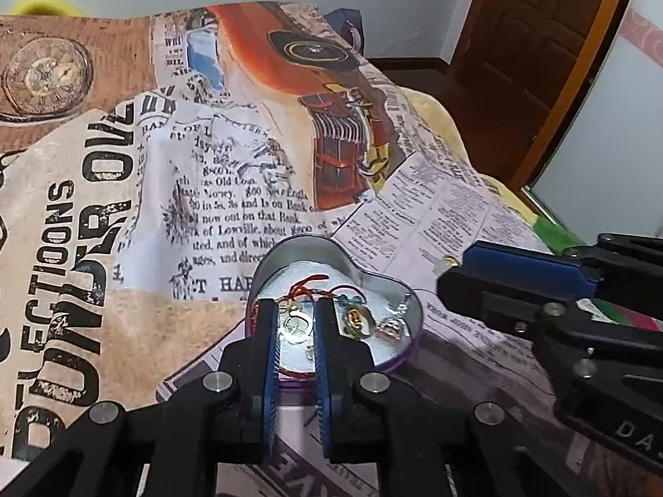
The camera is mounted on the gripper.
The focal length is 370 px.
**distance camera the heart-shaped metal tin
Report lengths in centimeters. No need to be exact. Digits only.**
23

